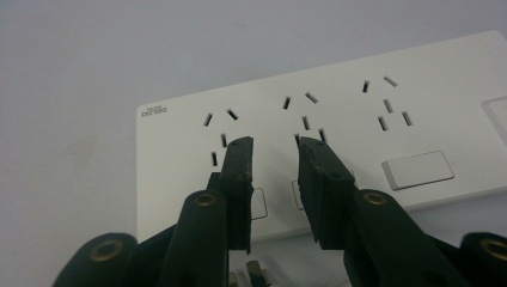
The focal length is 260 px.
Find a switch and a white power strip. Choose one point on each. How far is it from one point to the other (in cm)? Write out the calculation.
Switch: pixel (423, 169), depth ≈ 12.0 cm
White power strip: pixel (403, 108), depth ≈ 13.4 cm
Offset in the image plane ≈ 3.0 cm
Depth offset = 13.4 - 12.0 = 1.4 cm
Straight-line distance = √(offset in the image plane² + depth offset²) = √(3.0² + 1.4²) = 3.3 cm
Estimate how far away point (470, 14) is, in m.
0.181
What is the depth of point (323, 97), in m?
0.141
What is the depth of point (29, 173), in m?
0.170
